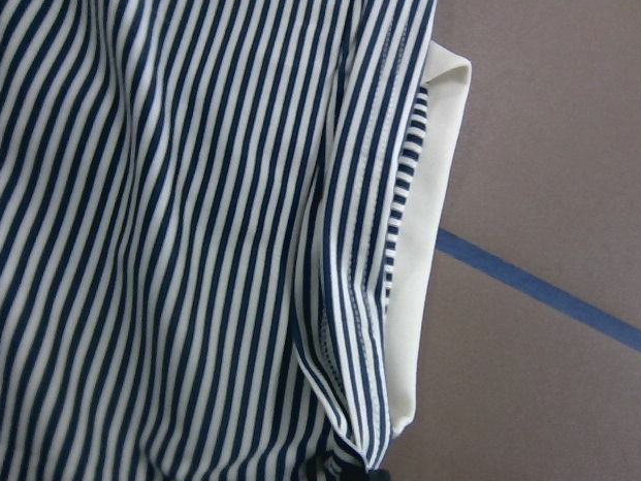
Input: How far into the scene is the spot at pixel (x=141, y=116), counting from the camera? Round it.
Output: The camera is 7 in from the spot at pixel (x=141, y=116).
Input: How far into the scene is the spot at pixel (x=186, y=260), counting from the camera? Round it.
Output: The camera is 7 in from the spot at pixel (x=186, y=260).
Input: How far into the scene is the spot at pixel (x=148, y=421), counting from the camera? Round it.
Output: The camera is 7 in from the spot at pixel (x=148, y=421).
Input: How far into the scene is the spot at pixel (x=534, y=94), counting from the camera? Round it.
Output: The camera is 9 in from the spot at pixel (x=534, y=94).
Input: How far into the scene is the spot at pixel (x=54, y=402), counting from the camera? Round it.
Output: The camera is 6 in from the spot at pixel (x=54, y=402).
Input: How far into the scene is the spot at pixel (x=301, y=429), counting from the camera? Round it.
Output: The camera is 7 in from the spot at pixel (x=301, y=429).
